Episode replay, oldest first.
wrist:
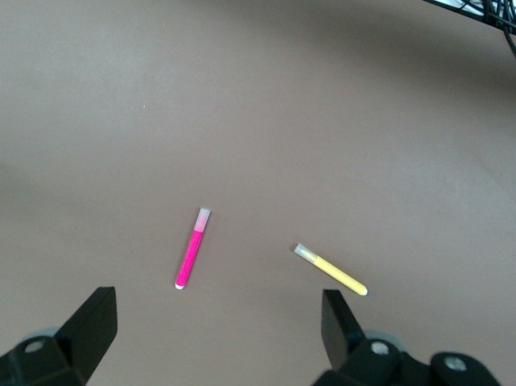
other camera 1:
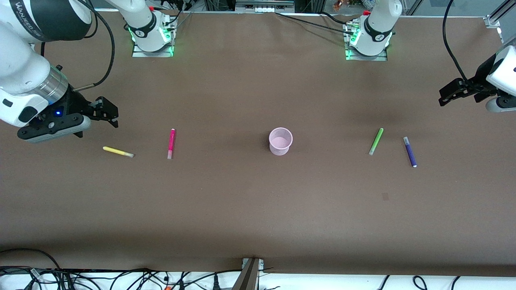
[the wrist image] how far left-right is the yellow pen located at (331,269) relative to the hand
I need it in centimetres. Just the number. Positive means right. +14.8
